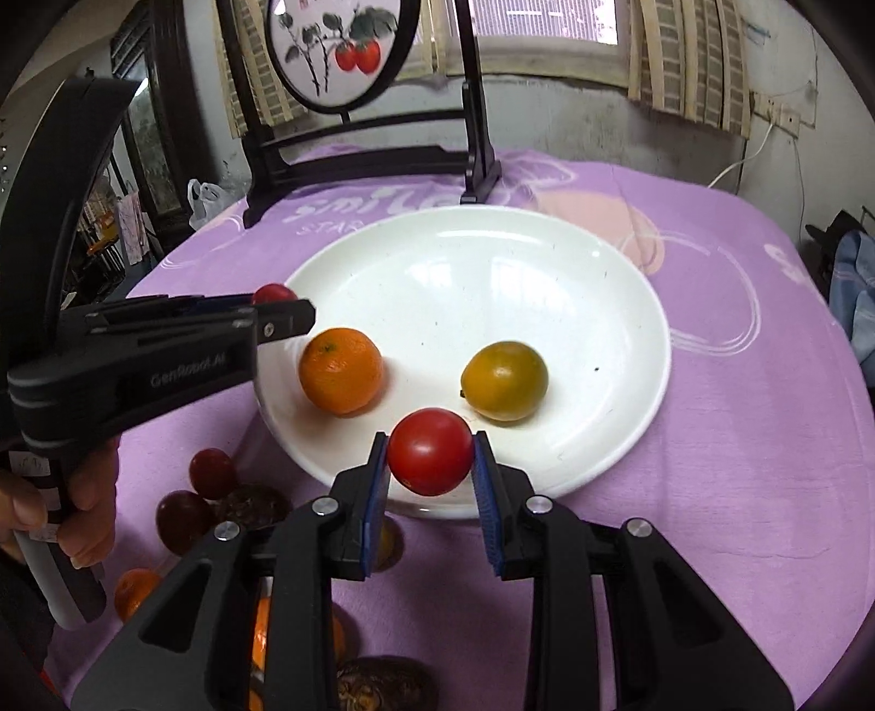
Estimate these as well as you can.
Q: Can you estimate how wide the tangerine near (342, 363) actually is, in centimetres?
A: 4.4 centimetres
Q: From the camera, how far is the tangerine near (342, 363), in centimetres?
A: 16.0 centimetres
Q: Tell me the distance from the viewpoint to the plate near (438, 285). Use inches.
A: 9.9 inches
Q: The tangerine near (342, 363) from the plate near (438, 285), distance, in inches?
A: 4.7 inches
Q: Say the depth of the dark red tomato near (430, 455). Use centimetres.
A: 10.0 centimetres
